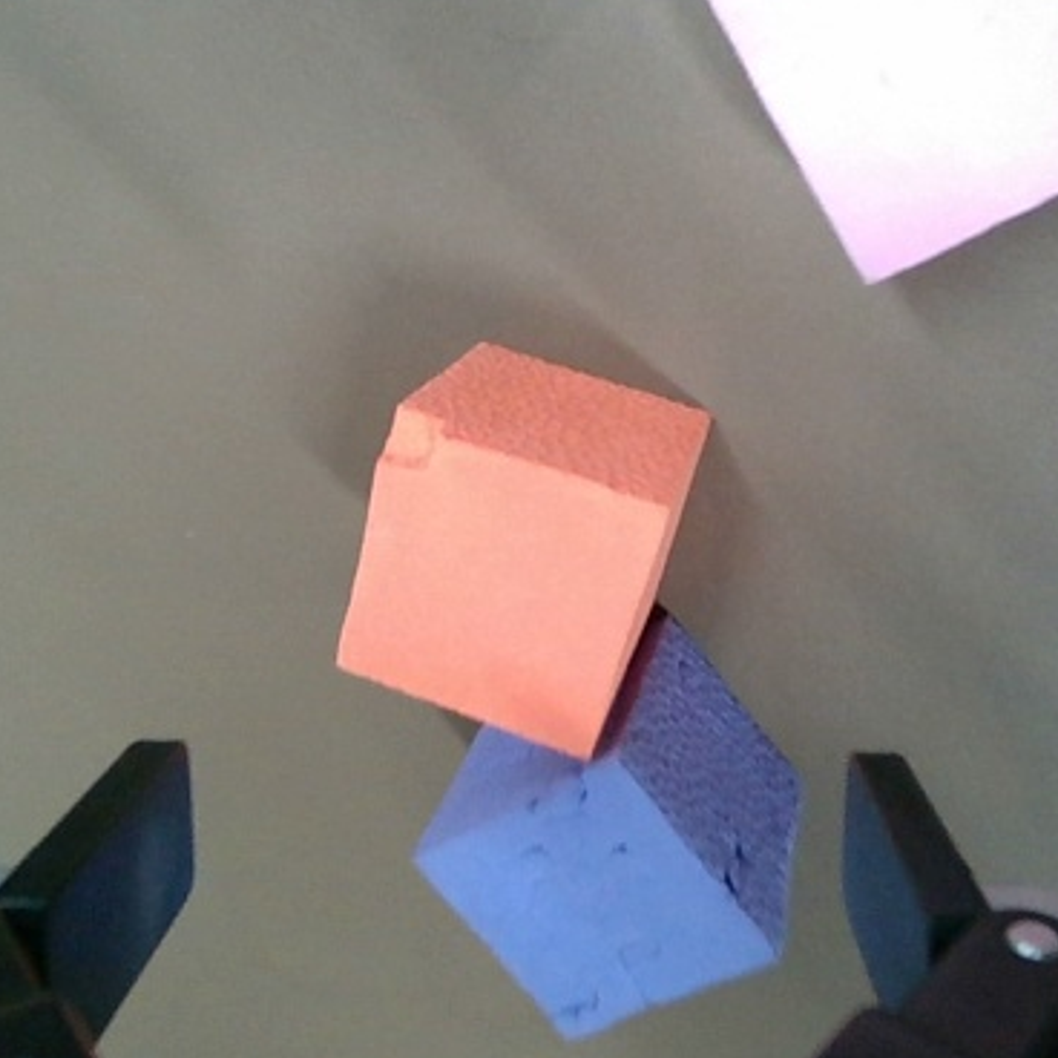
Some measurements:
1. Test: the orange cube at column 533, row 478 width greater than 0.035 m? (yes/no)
yes
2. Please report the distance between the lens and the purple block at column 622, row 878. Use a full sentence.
The camera is separated from the purple block at column 622, row 878 by 24.0 cm.
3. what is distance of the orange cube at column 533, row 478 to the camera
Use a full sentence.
The orange cube at column 533, row 478 sits 21.6 cm from the camera.
